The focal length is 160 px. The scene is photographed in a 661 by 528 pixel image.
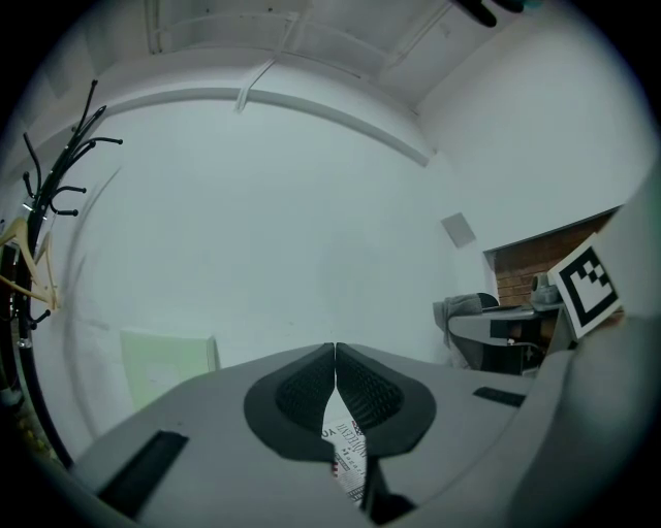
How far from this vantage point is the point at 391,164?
843 millimetres

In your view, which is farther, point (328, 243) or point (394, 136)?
point (394, 136)

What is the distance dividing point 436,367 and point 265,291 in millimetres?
453

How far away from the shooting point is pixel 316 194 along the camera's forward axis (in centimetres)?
57.7

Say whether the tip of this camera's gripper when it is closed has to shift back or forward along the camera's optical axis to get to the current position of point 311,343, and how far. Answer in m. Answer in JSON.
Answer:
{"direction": "forward", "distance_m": 0.346}

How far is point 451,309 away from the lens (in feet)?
0.545

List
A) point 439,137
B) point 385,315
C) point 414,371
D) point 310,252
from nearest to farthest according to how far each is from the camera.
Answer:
point 414,371, point 310,252, point 385,315, point 439,137

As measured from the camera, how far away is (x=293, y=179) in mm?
551

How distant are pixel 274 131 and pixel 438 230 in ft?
3.553

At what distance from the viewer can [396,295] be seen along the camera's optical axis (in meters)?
0.631

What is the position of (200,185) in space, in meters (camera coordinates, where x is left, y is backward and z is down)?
(0.454, -0.408, -0.275)

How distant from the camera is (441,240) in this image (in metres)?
0.883

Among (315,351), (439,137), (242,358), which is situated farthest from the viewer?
(439,137)

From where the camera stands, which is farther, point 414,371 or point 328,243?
point 328,243

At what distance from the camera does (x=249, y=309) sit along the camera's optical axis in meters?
0.410

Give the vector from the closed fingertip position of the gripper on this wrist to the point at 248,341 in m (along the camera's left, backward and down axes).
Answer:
(0.249, -0.278, 0.168)

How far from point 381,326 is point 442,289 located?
1.633 ft

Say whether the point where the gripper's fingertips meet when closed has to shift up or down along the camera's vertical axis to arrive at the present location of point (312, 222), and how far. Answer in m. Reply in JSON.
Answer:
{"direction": "up", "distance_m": 0.206}

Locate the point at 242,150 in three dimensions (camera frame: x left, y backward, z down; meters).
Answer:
(0.361, -0.488, -0.458)

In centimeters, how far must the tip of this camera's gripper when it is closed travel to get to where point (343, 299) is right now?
42.7

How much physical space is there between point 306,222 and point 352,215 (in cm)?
20.5

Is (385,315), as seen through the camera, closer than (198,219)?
No

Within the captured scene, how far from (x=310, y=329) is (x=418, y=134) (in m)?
1.734

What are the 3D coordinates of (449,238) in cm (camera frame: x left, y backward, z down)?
(-82.0, -94.3, -18.3)

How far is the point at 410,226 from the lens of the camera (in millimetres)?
769

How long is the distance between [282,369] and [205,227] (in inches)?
20.62

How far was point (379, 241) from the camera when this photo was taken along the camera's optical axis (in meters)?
0.654
